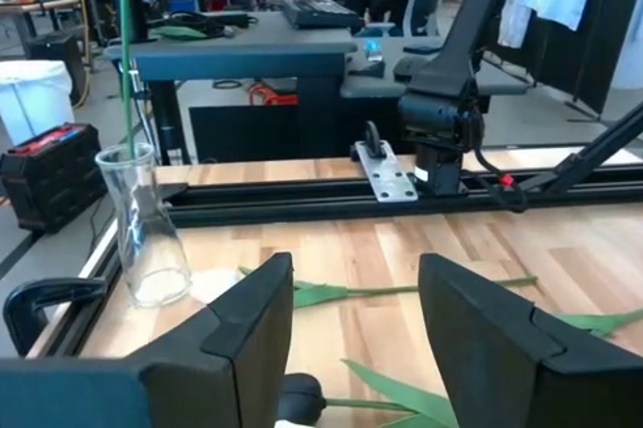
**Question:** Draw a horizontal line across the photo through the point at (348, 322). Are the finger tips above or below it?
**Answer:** In the photo, the finger tips are above the point at (348, 322).

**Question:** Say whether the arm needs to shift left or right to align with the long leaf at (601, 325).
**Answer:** From the hand's current position, the long leaf at (601, 325) is to the right.

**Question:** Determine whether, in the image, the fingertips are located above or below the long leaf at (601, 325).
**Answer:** In the image, the fingertips are above the long leaf at (601, 325).

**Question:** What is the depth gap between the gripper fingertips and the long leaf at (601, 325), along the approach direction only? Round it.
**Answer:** The approach-axis offset between the TCP and the long leaf at (601, 325) is 8 inches.

